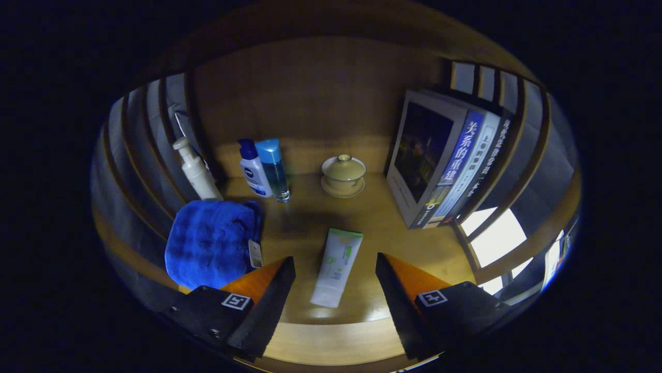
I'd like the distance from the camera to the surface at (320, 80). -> Estimated at 23.9cm.
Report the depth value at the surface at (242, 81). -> About 21.3cm.
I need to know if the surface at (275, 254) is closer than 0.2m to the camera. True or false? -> false
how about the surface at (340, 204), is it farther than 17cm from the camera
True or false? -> true
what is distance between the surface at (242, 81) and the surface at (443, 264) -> approx 52.9cm
